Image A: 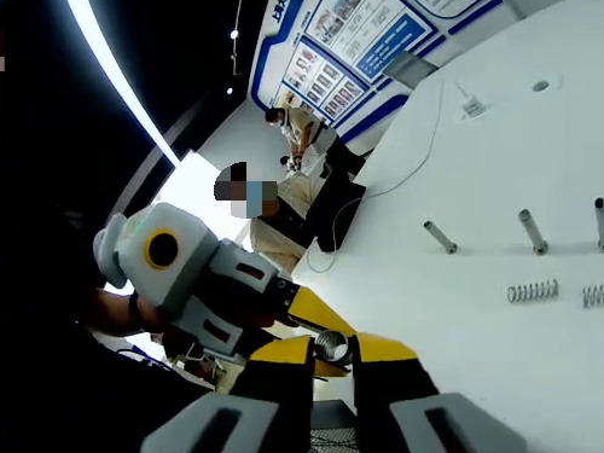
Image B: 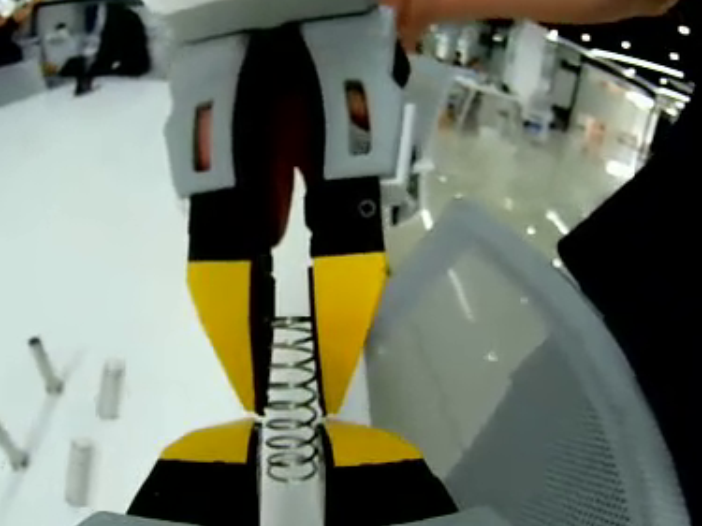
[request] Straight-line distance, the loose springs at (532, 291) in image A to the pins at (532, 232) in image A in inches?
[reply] About 2.2 inches, straight-line.
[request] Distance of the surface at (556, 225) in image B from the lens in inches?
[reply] I'd estimate 126.8 inches.
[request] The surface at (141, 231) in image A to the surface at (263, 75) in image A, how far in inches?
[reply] Close to 170.1 inches.
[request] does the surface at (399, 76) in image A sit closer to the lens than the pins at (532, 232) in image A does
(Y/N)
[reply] N
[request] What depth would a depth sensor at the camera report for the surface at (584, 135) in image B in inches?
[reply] The camera is 189.7 inches from the surface at (584, 135) in image B.
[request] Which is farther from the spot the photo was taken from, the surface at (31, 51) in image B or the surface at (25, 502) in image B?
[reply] I'd go with the surface at (31, 51) in image B.
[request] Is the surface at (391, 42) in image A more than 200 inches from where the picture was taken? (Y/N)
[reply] N
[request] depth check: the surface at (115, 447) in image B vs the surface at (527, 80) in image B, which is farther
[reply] That's the surface at (527, 80) in image B.
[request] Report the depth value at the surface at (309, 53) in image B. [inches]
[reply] It's about 4.6 inches away.
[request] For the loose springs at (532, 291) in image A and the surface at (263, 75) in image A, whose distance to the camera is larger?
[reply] The surface at (263, 75) in image A is the farther one.
